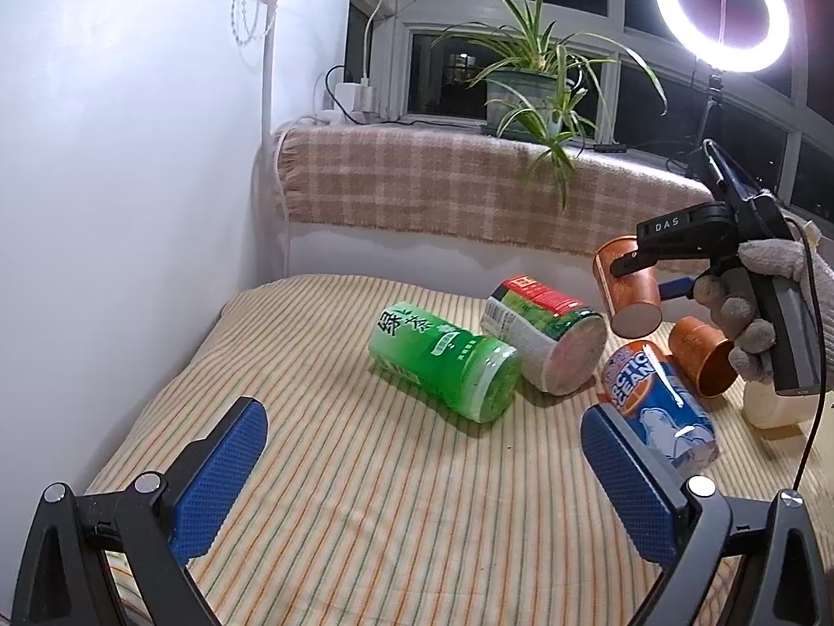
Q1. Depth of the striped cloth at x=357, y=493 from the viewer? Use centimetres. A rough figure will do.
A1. 22 cm

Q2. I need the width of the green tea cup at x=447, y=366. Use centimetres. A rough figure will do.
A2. 6 cm

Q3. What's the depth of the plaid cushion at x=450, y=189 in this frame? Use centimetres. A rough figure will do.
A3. 47 cm

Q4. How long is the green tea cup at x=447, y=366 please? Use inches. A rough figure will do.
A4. 5 in

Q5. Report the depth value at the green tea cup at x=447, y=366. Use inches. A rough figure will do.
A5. 11 in

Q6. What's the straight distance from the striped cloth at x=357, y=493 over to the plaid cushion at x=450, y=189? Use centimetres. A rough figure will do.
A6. 37 cm

